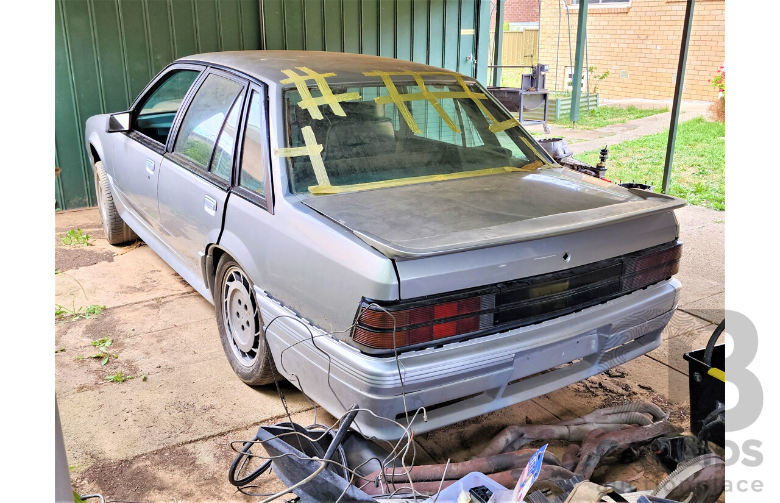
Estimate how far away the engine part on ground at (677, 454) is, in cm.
267.8
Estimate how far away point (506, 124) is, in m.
3.748
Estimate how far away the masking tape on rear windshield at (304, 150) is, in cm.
304.7
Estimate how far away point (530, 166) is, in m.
3.635
